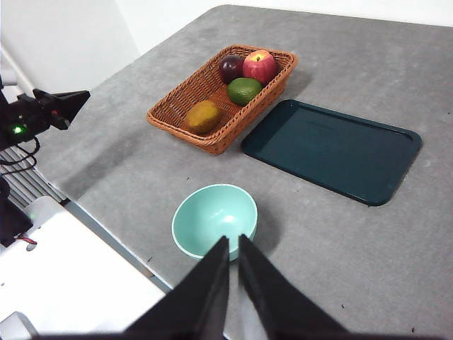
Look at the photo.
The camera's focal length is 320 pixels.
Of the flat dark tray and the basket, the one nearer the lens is the flat dark tray.
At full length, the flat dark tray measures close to 0.270 m.
